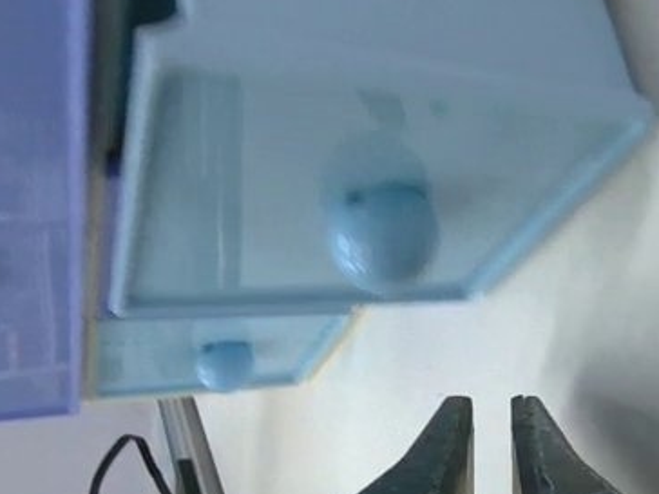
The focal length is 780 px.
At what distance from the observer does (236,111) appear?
0.354 ft

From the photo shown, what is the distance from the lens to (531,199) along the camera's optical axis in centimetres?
14.1

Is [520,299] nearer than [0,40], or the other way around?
[0,40]

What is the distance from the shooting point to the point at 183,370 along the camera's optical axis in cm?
28.4

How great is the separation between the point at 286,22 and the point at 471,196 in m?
0.05

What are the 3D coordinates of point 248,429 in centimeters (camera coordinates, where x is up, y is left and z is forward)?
(-9.9, 4.2, 43.5)

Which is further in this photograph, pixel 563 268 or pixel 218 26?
pixel 563 268

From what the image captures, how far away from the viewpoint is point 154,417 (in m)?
0.82

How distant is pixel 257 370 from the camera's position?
0.30 meters

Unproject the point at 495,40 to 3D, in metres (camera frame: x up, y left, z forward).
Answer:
(0.031, -0.025, 0.117)

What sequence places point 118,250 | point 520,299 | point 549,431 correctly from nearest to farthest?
point 549,431, point 118,250, point 520,299

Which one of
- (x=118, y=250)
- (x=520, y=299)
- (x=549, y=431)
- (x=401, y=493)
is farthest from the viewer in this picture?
(x=520, y=299)

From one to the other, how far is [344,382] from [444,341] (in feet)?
0.27

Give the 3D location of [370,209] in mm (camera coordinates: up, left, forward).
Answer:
(6, -7, 130)

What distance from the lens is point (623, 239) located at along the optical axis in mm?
131

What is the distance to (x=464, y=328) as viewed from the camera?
19.1cm

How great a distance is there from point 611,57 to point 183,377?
0.683 feet

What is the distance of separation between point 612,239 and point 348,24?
0.06 m

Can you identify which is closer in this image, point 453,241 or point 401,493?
point 401,493

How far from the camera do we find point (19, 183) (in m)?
0.16

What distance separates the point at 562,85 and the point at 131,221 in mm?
68

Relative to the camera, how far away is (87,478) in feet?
2.86

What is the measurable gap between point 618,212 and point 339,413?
0.17 m
